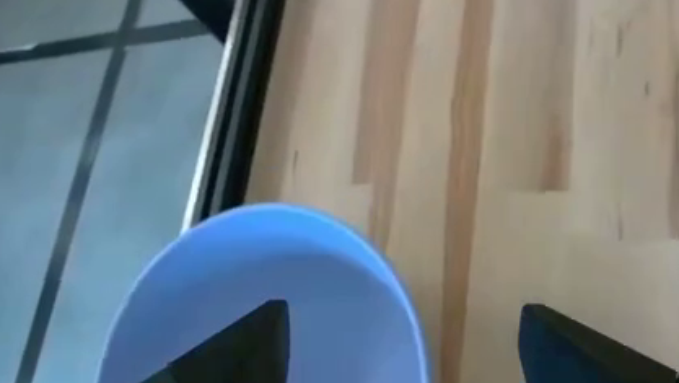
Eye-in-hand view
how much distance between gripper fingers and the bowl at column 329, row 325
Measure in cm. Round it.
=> 14 centimetres.
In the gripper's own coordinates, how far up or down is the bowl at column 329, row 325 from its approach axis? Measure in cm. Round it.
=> Down by 7 centimetres.
